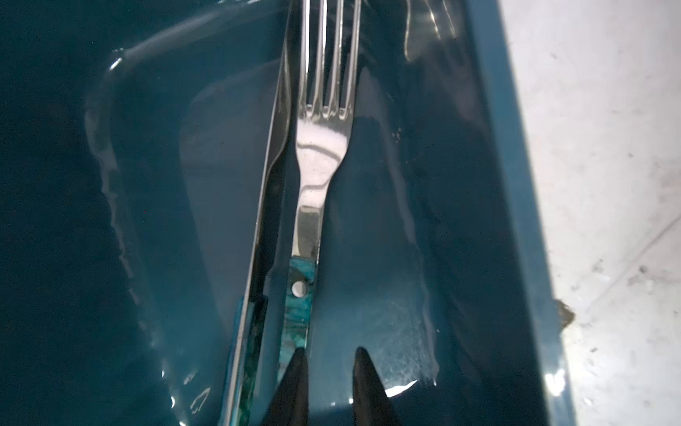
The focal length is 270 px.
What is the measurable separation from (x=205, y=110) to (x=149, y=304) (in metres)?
0.095

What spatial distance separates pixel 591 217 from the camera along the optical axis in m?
0.113

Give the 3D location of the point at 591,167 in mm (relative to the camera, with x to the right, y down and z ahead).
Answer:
(101, -17, 111)

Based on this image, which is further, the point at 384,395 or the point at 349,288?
the point at 349,288

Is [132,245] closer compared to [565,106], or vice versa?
[565,106]

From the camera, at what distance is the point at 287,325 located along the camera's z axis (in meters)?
0.116

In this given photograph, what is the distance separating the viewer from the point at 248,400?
109mm

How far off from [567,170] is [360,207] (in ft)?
0.280

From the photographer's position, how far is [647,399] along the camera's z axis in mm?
118

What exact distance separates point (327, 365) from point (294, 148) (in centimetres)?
9.6

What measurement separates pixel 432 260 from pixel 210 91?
12.0 cm

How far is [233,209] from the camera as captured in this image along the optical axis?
123mm

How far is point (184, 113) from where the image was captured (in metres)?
0.120

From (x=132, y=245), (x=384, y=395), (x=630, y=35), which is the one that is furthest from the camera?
(x=132, y=245)

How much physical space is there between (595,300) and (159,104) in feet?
0.680

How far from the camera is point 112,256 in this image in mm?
129

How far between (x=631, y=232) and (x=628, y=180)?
0.78 inches

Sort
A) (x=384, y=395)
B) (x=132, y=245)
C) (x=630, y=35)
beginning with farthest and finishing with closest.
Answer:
(x=132, y=245) → (x=630, y=35) → (x=384, y=395)

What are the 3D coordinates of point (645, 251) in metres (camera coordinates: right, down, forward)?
(0.124, 0.014, 0.112)

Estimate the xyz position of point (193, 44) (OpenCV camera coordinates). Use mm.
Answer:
(-65, -69, 115)

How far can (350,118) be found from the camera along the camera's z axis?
0.363 feet

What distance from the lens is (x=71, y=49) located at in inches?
4.20

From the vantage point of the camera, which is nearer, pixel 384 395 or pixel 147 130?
pixel 384 395
